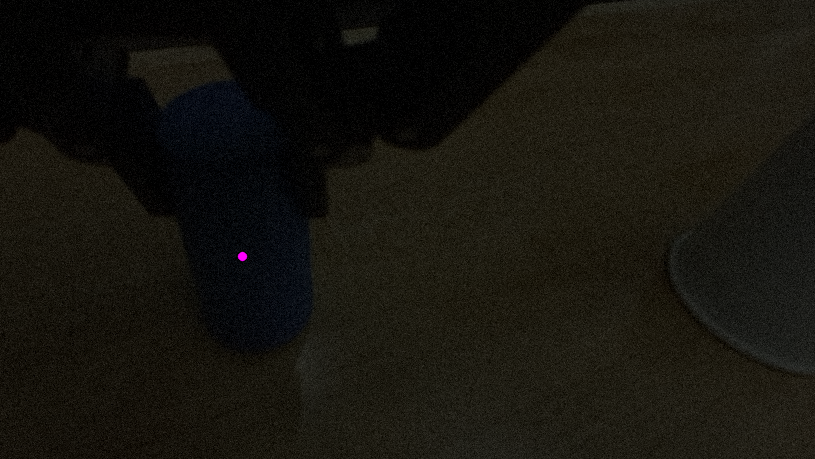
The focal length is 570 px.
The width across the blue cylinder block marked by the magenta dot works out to 34 mm.
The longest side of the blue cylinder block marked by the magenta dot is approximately 83 mm.
